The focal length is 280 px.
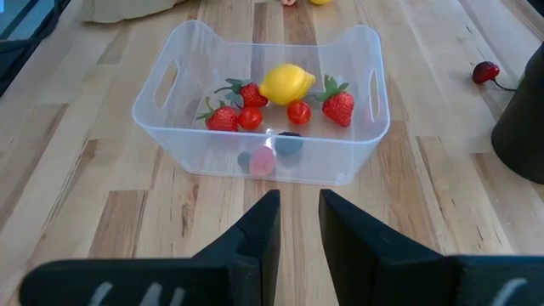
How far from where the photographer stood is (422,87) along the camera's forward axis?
0.328m

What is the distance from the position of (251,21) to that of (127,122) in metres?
0.230

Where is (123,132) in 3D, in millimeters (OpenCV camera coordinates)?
(-170, -25, 305)

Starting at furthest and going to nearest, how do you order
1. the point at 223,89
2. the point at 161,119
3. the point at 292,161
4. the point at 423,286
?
the point at 223,89
the point at 161,119
the point at 292,161
the point at 423,286

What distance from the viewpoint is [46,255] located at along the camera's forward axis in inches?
9.24

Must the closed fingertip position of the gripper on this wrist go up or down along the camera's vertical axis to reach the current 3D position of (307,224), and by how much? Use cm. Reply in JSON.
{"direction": "down", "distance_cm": 4.3}

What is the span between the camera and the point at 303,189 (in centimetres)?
26.2

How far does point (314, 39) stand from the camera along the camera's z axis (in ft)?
1.256

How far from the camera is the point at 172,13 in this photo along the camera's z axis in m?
0.429

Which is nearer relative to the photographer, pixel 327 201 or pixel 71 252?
pixel 327 201

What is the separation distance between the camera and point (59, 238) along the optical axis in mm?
242

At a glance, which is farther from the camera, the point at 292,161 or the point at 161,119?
the point at 161,119

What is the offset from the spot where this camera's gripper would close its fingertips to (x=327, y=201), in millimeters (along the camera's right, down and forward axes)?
(6, -3, -16)

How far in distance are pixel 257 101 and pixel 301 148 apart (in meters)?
0.111

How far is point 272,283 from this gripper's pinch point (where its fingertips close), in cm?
3.7

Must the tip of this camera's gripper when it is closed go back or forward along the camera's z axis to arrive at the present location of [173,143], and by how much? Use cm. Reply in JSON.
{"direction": "forward", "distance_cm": 11.3}

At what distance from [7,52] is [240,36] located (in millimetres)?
318

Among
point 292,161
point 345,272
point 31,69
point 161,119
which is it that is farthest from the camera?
point 31,69

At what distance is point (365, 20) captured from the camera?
404 mm

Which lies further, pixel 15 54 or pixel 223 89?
pixel 15 54

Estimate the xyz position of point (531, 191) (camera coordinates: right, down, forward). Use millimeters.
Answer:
(235, 35, 254)

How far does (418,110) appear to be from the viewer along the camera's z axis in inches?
12.22

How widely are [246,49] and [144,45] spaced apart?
0.162 m

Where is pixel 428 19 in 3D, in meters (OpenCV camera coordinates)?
(0.222, -0.198, 0.402)

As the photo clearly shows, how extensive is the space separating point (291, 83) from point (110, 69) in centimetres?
25.3

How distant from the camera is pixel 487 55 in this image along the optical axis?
1.169 ft

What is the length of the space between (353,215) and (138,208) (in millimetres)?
233
